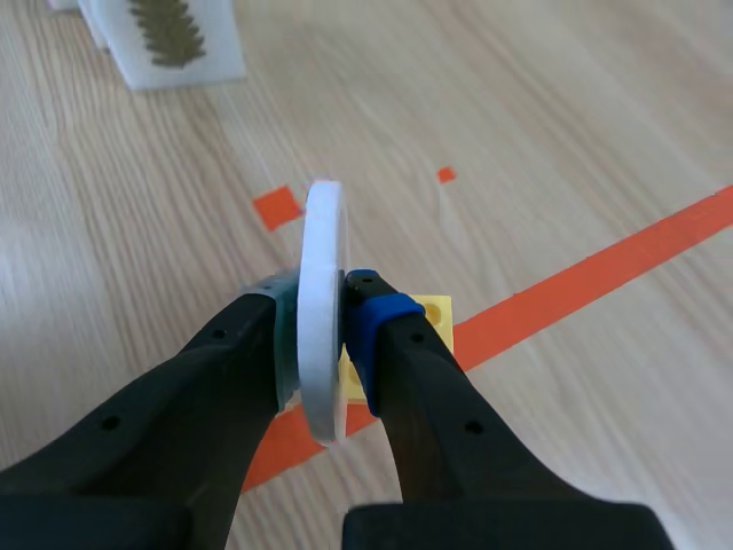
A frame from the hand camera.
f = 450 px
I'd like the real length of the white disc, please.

6.3 centimeters

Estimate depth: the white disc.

9.9 centimeters

